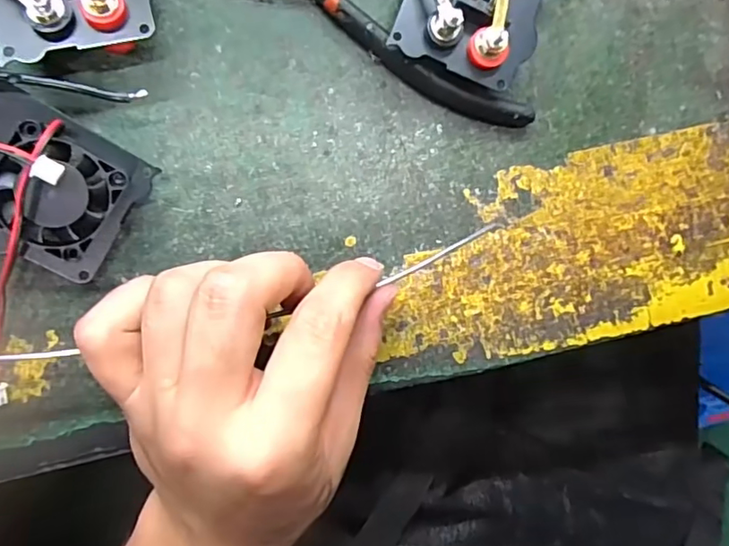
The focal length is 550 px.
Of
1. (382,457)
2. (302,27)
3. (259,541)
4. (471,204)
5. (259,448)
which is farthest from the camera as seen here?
(382,457)

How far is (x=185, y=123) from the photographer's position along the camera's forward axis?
0.223 metres

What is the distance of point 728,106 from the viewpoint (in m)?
0.272

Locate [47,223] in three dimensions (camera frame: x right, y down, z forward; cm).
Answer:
(-11.5, -1.8, 19.3)

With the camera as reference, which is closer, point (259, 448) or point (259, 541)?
point (259, 448)

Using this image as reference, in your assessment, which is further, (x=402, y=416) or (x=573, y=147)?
(x=402, y=416)

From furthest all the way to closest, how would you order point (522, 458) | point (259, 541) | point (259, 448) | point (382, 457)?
point (522, 458), point (382, 457), point (259, 541), point (259, 448)

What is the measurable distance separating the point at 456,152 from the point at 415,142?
20 mm

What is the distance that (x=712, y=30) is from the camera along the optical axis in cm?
26.7

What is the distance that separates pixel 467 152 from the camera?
0.249 m

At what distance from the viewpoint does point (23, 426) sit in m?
0.220

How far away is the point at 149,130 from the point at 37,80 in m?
0.048

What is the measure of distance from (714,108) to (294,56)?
0.204 m

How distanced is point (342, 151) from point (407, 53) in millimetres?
49

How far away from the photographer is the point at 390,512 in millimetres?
320

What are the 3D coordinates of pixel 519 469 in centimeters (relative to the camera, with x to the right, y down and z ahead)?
(10.2, 13.0, 38.0)

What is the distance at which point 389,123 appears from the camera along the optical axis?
240 mm

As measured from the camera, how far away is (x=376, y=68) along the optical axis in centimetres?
23.6

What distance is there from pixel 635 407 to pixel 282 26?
358mm

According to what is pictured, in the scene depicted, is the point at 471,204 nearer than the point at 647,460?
Yes

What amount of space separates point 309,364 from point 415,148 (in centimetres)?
11.6

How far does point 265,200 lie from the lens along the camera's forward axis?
232mm

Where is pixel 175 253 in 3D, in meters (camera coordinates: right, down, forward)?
(-0.080, -0.009, 0.227)
